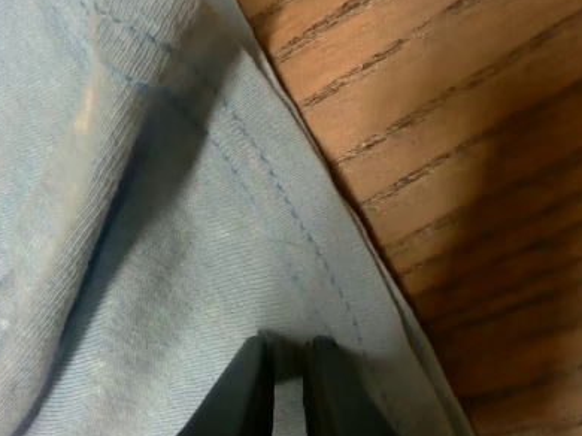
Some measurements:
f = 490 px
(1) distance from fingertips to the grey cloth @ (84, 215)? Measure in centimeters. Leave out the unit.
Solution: 5.1
